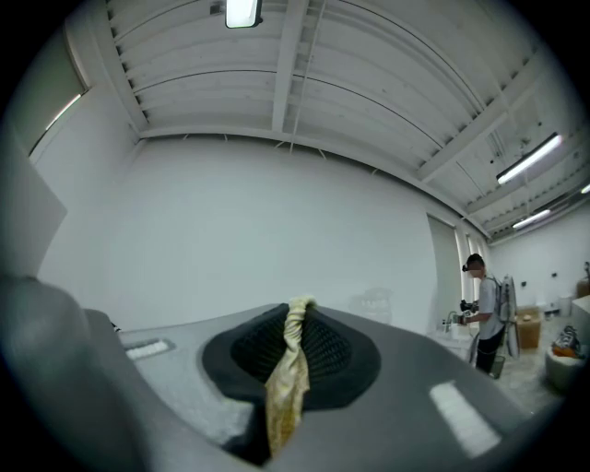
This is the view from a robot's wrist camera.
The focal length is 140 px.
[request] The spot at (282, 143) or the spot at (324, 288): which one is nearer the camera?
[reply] spot at (324, 288)
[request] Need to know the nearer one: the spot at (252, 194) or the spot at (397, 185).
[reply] spot at (252, 194)
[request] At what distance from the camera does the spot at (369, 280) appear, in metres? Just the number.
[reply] 1.073
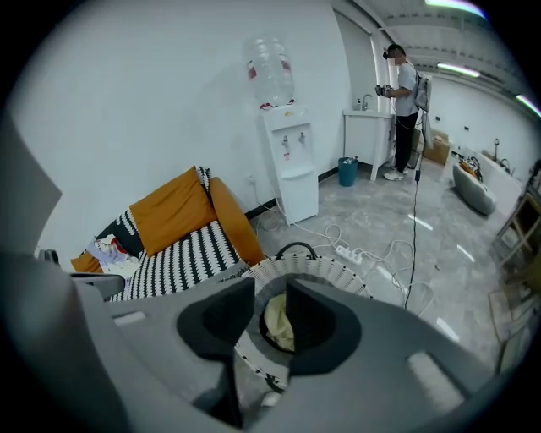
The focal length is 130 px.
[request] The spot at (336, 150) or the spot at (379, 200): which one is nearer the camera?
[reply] spot at (379, 200)
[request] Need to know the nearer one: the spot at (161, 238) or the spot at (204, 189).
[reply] spot at (161, 238)
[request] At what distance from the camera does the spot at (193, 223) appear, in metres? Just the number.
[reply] 0.649
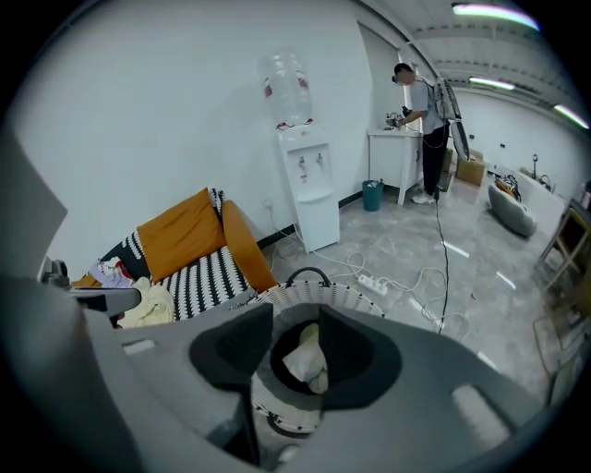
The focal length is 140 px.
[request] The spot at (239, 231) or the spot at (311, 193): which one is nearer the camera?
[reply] spot at (239, 231)
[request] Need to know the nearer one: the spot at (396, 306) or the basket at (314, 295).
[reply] basket at (314, 295)
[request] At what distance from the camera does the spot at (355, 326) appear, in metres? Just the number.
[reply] 0.065
